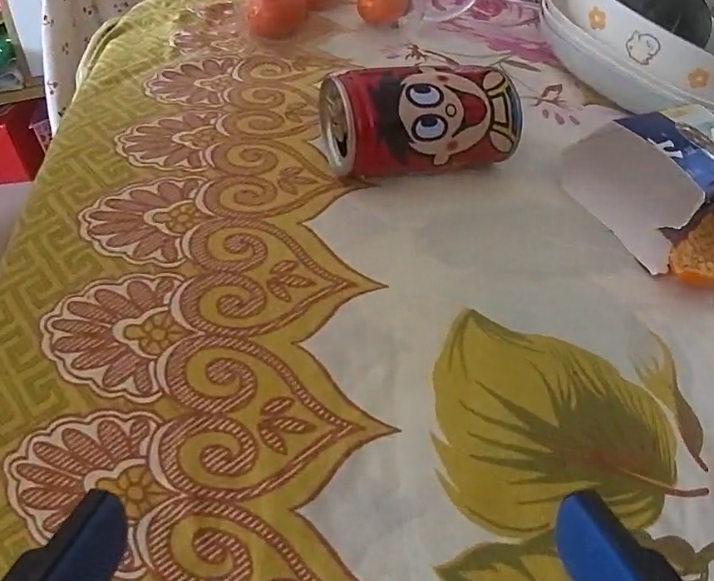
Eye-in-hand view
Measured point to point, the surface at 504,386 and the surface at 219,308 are 10.9 cm apart.
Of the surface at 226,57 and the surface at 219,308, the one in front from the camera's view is the surface at 219,308.
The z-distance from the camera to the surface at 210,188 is 22.7 cm.
